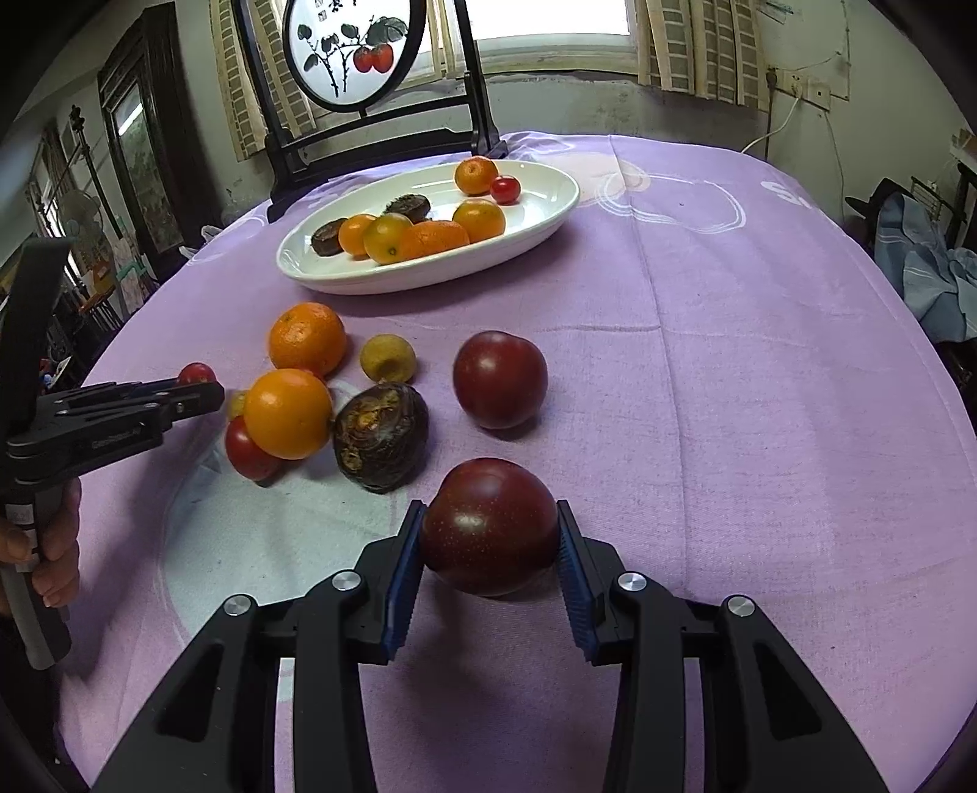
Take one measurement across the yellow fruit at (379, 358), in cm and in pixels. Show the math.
Physical span ~ 2.8 cm
Endpoints: (359, 358), (416, 358)
Span in pixels = 416 - 359 = 57 px
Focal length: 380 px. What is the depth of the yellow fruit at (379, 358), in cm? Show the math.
Distance = focal length * physical span / span in pixels = 380 * 2.8 / 57 = 18.7 cm
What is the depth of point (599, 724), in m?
0.08
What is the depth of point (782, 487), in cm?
11.7
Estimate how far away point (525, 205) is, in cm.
29.4
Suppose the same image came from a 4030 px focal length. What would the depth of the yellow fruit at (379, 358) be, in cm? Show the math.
Distance = focal length * physical span / span in pixels = 4030 * 2.8 / 57 = 198.0 cm
